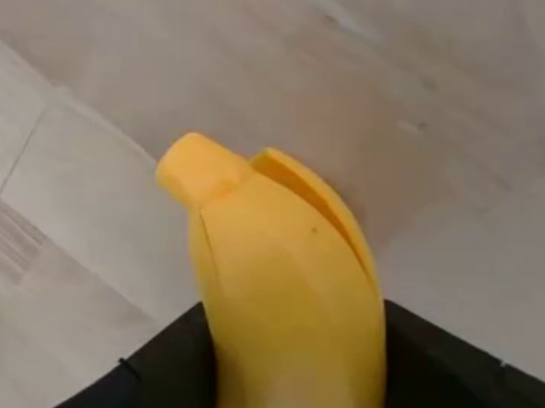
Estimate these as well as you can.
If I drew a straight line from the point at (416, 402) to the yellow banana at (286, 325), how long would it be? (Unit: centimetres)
2.5 cm
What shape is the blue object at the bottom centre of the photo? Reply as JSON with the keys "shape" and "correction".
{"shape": "banana", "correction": "The object is yellow, not blue."}
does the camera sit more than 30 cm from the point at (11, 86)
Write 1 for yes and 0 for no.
0
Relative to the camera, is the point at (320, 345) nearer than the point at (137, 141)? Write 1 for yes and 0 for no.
1
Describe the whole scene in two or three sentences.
A yellow banana-shaped object, which looks like a toy, is at the bottom centre of the view between dark gripper fingers. Behind it is a pale, wood-grained surface with visible seams. Nothing else stands out in the scene.
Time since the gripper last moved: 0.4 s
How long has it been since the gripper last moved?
It has been 0.4 s since the gripper last moved.
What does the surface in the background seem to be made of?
Pale wood, or a wood-look material
